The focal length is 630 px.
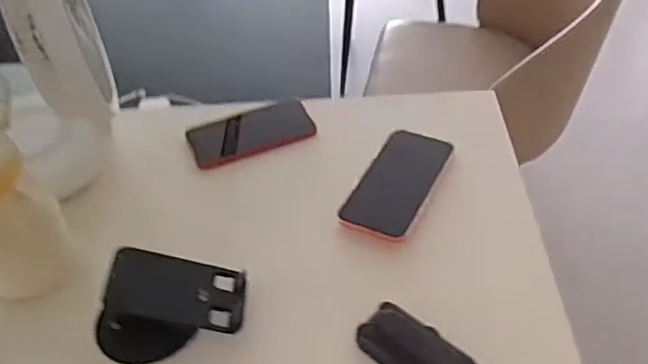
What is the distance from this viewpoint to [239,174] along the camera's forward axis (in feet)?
2.43

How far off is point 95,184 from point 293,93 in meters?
1.37

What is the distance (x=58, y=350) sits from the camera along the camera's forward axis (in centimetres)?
64.5

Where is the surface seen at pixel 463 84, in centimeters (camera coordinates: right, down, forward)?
(39.0, -27.2, 175.9)

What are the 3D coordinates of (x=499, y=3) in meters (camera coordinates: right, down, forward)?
(0.466, -0.472, 1.664)

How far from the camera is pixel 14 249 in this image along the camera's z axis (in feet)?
1.93

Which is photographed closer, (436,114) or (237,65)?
(436,114)

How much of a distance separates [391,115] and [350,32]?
73.73 inches

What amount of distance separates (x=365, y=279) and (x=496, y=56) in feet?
4.09

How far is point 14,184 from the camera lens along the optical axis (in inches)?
22.11

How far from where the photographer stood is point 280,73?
202.4cm

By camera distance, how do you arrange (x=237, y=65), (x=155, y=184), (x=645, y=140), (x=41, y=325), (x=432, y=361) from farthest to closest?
1. (x=645, y=140)
2. (x=237, y=65)
3. (x=155, y=184)
4. (x=41, y=325)
5. (x=432, y=361)

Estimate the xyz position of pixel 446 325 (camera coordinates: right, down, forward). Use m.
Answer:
(0.134, 0.156, 0.676)

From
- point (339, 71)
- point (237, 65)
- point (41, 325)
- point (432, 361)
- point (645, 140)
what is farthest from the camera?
point (645, 140)

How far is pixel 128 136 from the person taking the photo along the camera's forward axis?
2.460 ft

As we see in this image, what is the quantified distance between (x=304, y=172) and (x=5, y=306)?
0.33 metres

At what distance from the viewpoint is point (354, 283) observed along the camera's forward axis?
0.65 metres

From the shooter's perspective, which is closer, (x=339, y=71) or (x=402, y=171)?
(x=402, y=171)

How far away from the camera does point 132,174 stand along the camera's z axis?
73.1 cm

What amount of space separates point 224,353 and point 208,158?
0.817 feet

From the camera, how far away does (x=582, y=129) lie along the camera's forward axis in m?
2.49

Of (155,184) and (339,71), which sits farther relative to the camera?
(339,71)

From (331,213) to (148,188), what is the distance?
21.1 centimetres
